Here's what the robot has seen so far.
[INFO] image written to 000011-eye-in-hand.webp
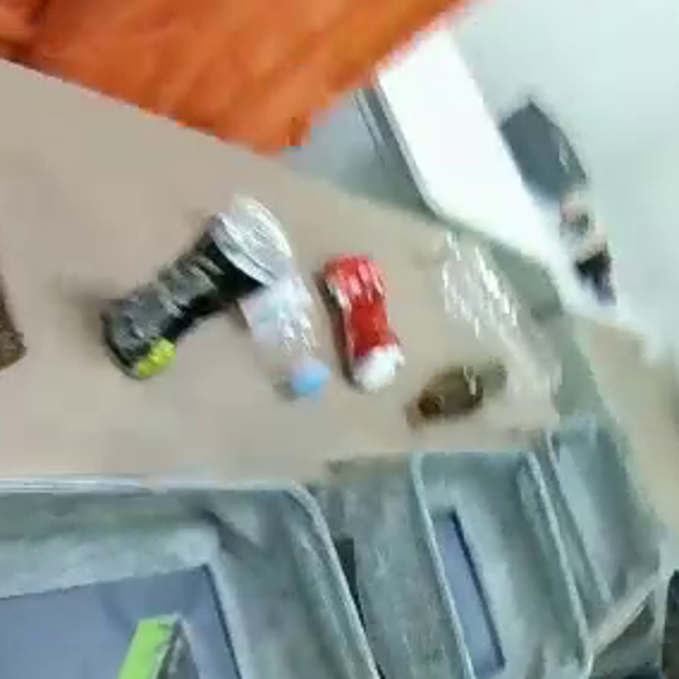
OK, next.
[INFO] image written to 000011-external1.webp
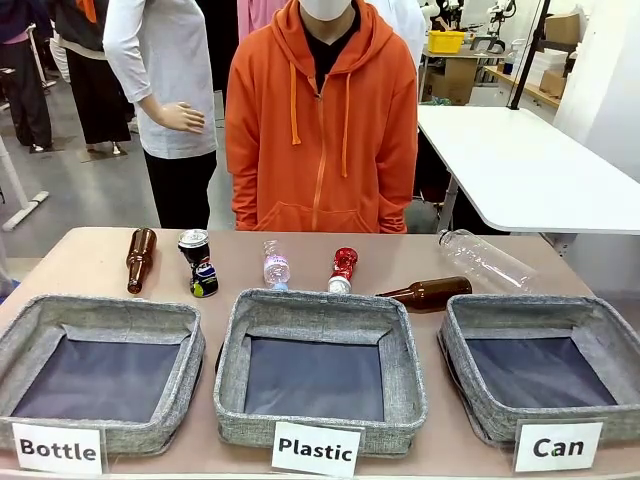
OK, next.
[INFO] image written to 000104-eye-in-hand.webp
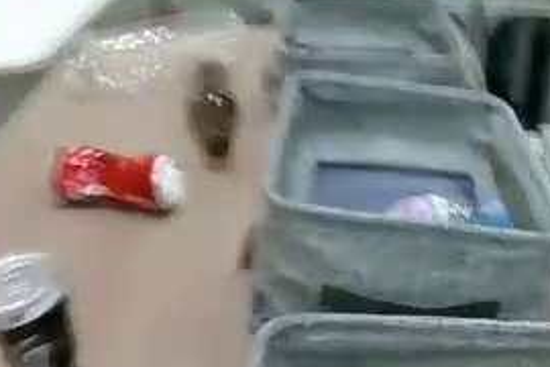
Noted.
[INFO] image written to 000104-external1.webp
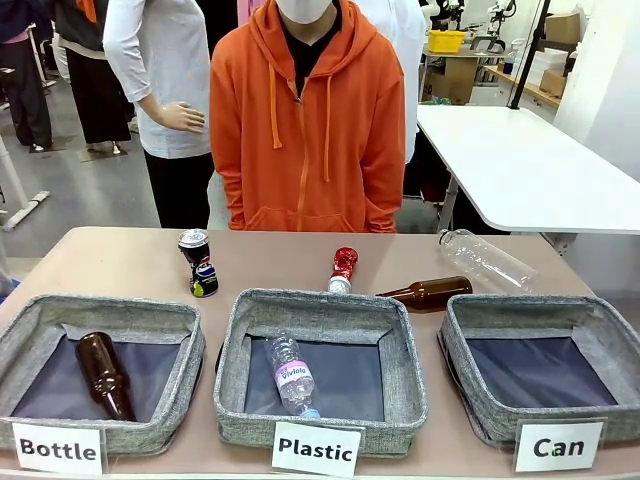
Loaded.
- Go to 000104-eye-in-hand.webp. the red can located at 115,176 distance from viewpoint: 67 centimeters
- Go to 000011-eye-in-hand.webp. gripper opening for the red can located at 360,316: 5 centimeters
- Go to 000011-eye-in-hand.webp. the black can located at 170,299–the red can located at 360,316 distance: 29 centimeters
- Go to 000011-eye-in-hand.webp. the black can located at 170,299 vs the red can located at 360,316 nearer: The black can
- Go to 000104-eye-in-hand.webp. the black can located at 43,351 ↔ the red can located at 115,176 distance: 31 centimeters
